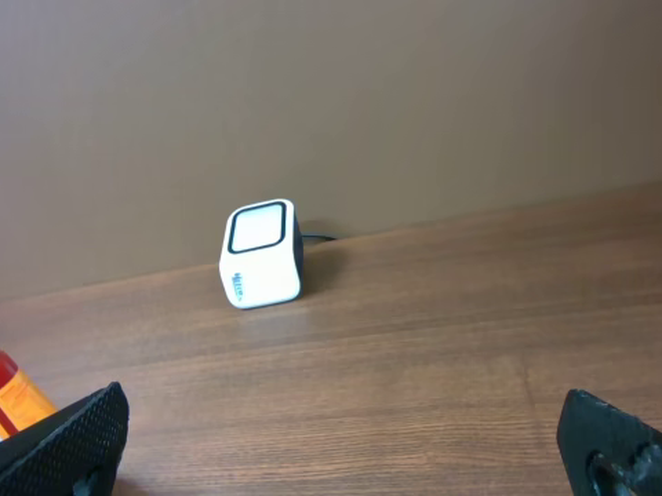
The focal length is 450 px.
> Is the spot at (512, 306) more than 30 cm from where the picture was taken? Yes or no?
Yes.
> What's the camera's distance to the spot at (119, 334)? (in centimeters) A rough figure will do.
It's about 55 cm away.
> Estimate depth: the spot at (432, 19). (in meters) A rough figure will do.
It's roughly 0.51 m from the lens.
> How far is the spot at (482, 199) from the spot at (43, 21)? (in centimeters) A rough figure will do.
About 60 cm.
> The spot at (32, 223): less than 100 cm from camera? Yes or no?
Yes.
